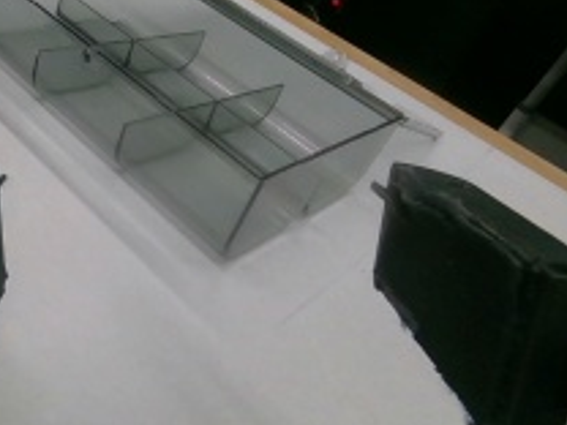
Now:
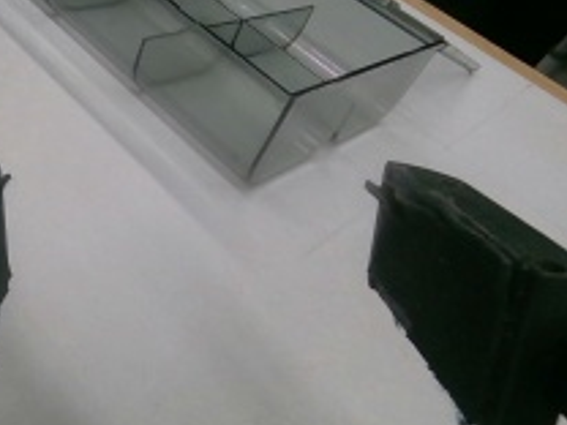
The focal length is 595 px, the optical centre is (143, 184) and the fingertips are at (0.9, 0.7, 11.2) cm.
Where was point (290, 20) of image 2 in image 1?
[262, 98]
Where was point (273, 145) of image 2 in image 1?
[248, 220]
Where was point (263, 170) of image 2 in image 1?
[239, 244]
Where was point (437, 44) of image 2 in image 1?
[398, 120]
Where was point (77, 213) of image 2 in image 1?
[63, 291]
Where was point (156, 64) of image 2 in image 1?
[137, 144]
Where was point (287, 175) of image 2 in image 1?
[262, 248]
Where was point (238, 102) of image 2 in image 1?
[214, 179]
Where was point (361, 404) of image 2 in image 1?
out of view
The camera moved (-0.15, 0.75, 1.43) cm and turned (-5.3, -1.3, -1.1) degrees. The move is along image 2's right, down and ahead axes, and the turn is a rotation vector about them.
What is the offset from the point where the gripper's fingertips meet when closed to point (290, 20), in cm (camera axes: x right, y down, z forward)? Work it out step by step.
Match in image 1: (262, 98)
Lens distortion: small
Corrected for the turn = (262, 98) rotated by (5.3, 1.3, 1.1) degrees = (281, 43)
Disparity in y = 43 - 20 = 23 px
Pixels from centre = 43 - 184 = -141 px
Depth = (focal length × move down - pixels from centre × move ahead) / disparity = (595 × 0.75 - (-141) × 1.43) / 23 = (446.25 - (-201.63)) / 23 = 647.88 / 23 = 28.2 cm
Right of the camera = (x - centre x) × depth / focal length = (290 - 143) × 28.2 / 595 = 7.0 cm
Down from the camera = (y - centre y) × depth / focal length = (20 - 184) × 28.2 / 595 = -7.8 cm
From the fingertips = (right, down, depth) - fingertips = (7.0, -7.8, 28.2) - (0.9, 0.7, 11.2) = (6.1, -8.5, 17.0) cm
Would closing now pinch that exact spot? no
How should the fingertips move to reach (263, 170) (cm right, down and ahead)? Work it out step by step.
Match in image 1: (239, 244)
Lens distortion: small
Corrected for the turn = (239, 244) rotated by (5.3, 1.3, 1.1) degrees = (252, 191)
Disparity in y = 191 - 170 = 21 px
Pixels from centre = 191 - 184 = 7 px
Depth = (focal length × move down - pixels from centre × move ahead) / disparity = (595 × 0.75 - 7 × 1.43) / 21 = (446.25 - 10.01) / 21 = 436.24 / 21 = 20.8 cm
Right of the camera = (x - centre x) × depth / focal length = (263 - 143) × 20.8 / 595 = 4.2 cm
Down from the camera = (y - centre y) × depth / focal length = (170 - 184) × 20.8 / 595 = -0.5 cm
From the fingertips = (right, down, depth) - fingertips = (4.2, -0.5, 20.8) - (0.9, 0.7, 11.2) = (3.3, -1.2, 9.6) cm
Would closing now pinch that exact spot? no
